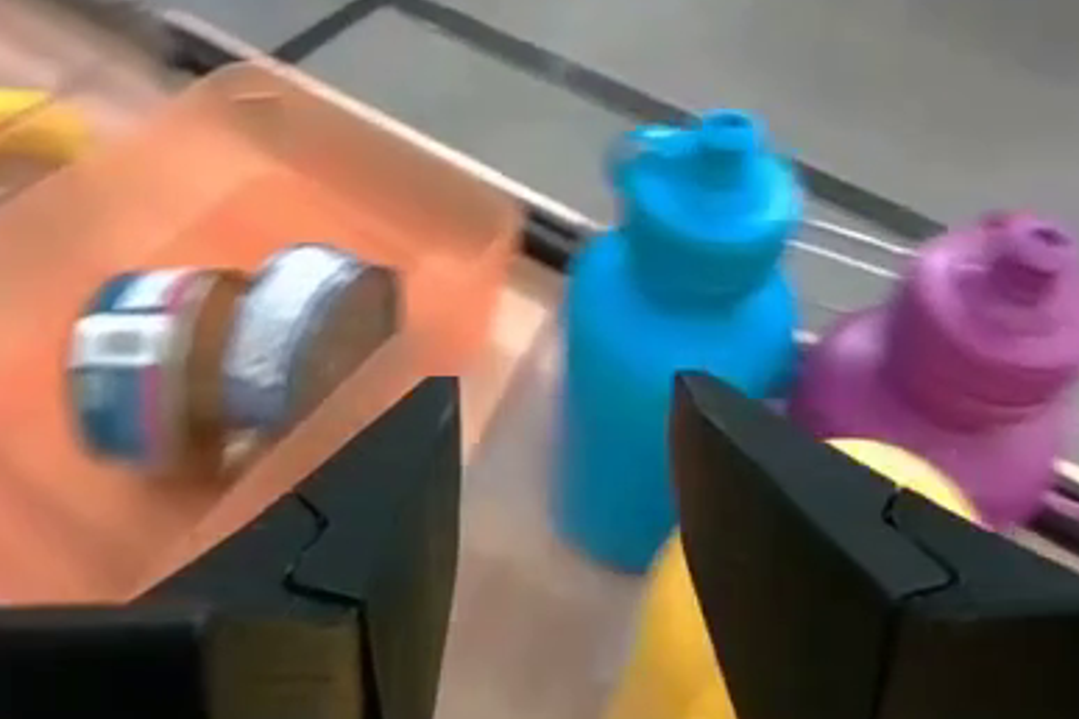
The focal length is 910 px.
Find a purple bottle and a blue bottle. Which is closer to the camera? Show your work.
Purple bottle: pixel (943, 372), depth: about 22.2 cm
Blue bottle: pixel (684, 302), depth: about 25.4 cm
Compare the depths: 22.2 < 25.4
Closer to the camera: purple bottle
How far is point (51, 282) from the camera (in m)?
0.426
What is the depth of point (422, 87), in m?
1.898
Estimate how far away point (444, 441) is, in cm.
8.6
